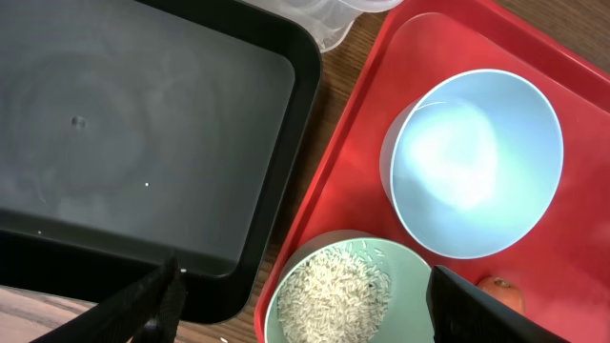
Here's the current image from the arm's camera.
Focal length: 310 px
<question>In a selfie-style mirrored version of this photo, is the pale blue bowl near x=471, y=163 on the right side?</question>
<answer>no</answer>
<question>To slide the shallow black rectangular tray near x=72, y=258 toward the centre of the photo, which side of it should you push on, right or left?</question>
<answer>left</answer>
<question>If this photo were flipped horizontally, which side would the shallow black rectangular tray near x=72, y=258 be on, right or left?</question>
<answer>right</answer>
